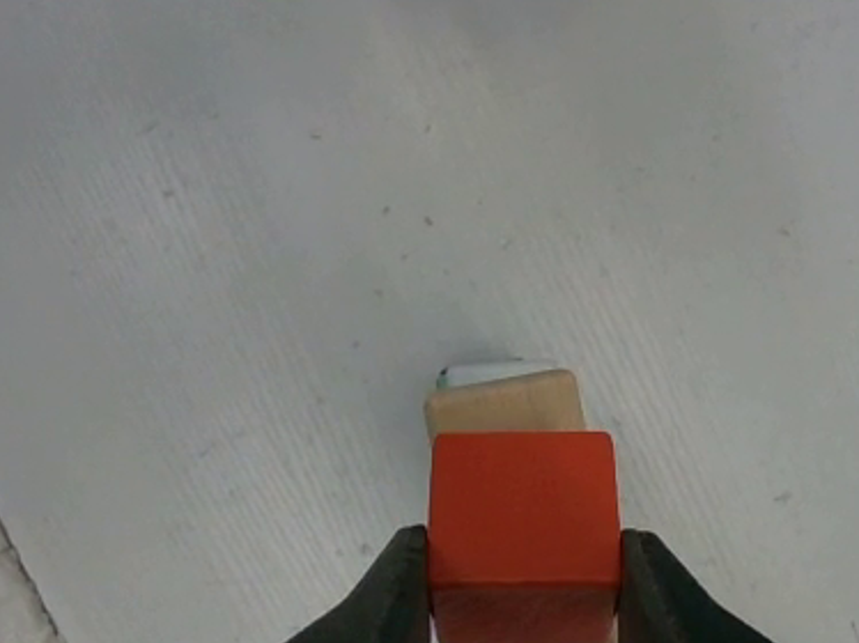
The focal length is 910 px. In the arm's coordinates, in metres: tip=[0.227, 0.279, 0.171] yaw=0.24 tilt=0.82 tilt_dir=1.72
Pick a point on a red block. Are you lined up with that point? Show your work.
Red block: at (520, 506)
Spot straight below the gripper: (533, 529)
Gap right in the picture: about -0.003 m
Gap up in the picture: about 0.005 m
Picture right, in the arm's axes = (cos(yaw), sin(yaw)) = (cos(0.24), sin(0.24)) = (0.971, 0.238)
Picture up, in the arm's axes = (-sin(yaw), cos(yaw)) = (-0.238, 0.971)
Move = gap right * picture right + gap up * picture up = -0.003 * (0.971, 0.238) + 0.005 * (-0.238, 0.971) = (-0.004, 0.004) m
Target = tip + move = (0.227, 0.279) + (-0.004, 0.004) = (0.223, 0.283) m
Length of the move = sqrt((-0.004)^2 + 0.004^2) = 0.006 m
Lined up (within 0.02 m)? 0.006 < 0.02, so yes
